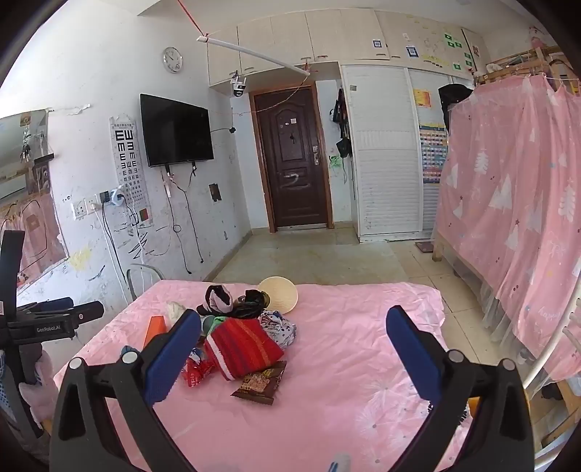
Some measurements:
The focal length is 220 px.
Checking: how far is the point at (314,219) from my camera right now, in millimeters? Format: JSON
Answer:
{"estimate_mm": 3064}
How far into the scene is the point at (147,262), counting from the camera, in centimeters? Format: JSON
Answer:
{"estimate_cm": 124.3}
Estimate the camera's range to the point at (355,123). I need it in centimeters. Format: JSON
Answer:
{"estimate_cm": 196.2}
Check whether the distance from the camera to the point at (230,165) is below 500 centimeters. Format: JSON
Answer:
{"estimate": true}
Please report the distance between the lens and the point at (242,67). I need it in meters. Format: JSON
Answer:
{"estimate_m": 1.807}
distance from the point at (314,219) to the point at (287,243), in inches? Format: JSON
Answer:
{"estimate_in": 24.1}
